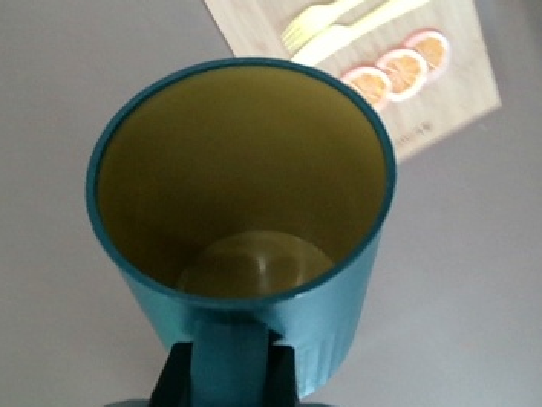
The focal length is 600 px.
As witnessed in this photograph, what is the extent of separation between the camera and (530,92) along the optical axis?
70.1cm

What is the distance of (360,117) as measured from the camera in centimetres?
16.7

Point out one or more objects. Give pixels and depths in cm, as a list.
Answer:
- cup (241, 210): 23.0 cm

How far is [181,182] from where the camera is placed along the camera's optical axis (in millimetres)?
201

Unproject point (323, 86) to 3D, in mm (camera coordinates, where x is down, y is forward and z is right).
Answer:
(-34, 173, 15)

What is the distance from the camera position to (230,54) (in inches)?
22.80

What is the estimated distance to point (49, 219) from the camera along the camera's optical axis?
2.065 feet

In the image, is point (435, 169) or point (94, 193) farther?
point (435, 169)

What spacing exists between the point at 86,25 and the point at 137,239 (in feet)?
1.340

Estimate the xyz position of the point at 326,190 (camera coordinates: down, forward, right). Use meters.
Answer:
(-0.005, 0.204, 0.019)

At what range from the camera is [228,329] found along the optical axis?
0.141 metres

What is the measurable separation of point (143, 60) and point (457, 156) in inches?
15.65

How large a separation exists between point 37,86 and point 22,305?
10.75 inches

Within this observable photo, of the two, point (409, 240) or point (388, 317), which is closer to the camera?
point (409, 240)

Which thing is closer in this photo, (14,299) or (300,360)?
(300,360)

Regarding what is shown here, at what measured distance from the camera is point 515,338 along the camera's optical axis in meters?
0.982

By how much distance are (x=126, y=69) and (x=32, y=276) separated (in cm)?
26.7

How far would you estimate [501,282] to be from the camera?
889 mm
